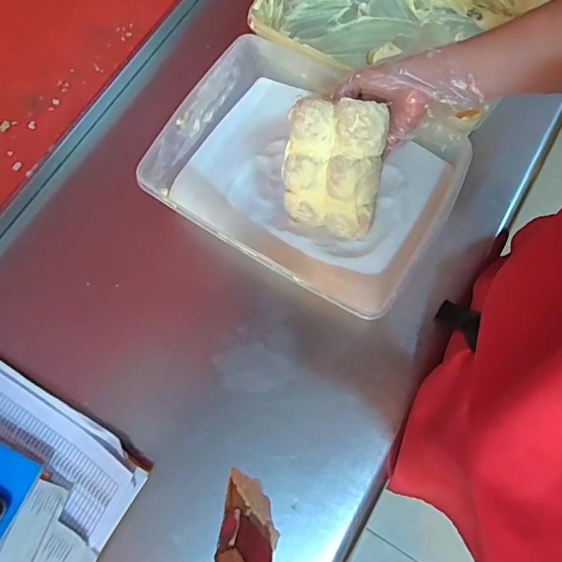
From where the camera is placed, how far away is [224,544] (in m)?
0.301

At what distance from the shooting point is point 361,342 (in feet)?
1.789

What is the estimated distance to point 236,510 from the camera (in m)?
0.327

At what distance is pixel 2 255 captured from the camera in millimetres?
632

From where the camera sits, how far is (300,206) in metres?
0.495

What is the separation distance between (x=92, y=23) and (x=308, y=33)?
296mm

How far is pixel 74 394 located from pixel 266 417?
23.0 cm

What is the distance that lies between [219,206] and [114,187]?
187 mm

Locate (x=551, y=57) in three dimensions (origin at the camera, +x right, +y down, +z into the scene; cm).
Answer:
(23.9, -19.7, 34.4)

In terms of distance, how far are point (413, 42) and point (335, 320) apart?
42.6cm

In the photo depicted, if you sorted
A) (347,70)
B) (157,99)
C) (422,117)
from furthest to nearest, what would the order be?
(157,99) > (347,70) > (422,117)

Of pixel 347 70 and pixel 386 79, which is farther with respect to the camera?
pixel 347 70

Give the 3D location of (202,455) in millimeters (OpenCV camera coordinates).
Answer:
(-85, 197, 550)

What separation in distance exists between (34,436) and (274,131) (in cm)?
46.0

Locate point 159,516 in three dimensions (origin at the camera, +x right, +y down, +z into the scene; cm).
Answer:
(-12.8, 25.4, 54.2)

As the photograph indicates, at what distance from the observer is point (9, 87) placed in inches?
22.07

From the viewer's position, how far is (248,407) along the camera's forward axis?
0.548m

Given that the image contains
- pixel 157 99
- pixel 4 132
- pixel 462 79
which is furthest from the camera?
pixel 157 99

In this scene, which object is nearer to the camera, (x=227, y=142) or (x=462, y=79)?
(x=462, y=79)

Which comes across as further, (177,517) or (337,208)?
(177,517)

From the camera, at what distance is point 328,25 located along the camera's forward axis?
2.060ft

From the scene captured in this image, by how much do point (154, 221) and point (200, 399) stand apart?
24.0cm

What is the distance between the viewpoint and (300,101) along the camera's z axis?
45.8 centimetres
